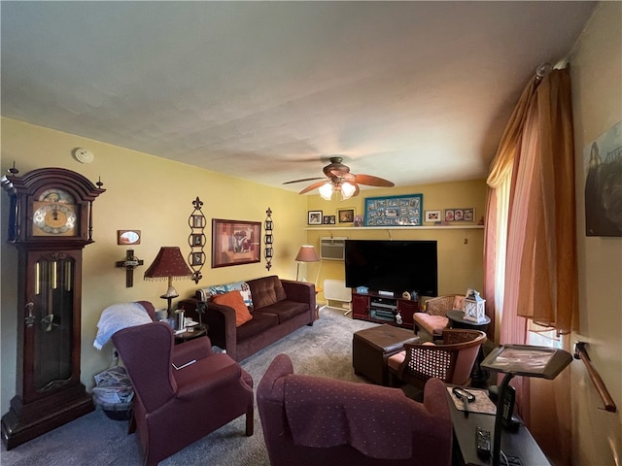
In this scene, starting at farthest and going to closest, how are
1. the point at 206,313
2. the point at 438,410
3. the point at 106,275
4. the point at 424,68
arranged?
the point at 206,313, the point at 106,275, the point at 424,68, the point at 438,410

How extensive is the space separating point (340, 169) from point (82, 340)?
9.84 feet

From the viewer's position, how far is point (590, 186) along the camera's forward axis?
1.01 meters

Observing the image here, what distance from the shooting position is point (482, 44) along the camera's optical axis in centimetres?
117

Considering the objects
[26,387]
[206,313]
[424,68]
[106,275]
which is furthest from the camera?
[206,313]

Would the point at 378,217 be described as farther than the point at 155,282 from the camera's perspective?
Yes

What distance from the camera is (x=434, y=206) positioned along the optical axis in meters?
4.35

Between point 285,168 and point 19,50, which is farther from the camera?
point 285,168

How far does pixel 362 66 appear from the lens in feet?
4.36

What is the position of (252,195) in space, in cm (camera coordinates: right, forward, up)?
(-101, 429, 64)

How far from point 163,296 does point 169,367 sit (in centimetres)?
125

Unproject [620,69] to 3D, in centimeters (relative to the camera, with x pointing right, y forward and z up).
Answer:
(106, 86, 56)

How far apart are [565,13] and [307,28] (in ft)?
3.39

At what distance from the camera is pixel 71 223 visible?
2.08 meters

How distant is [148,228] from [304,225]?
328 centimetres

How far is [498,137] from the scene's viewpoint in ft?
7.41

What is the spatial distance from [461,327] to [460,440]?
2139 millimetres

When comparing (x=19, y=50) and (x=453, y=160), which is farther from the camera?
(x=453, y=160)

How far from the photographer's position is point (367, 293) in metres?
4.58

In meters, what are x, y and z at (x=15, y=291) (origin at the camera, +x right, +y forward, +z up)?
(-2.37, 2.01, -0.47)

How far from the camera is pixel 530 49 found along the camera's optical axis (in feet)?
3.94

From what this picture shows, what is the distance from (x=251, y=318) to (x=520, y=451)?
9.22ft

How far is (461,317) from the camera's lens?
123 inches
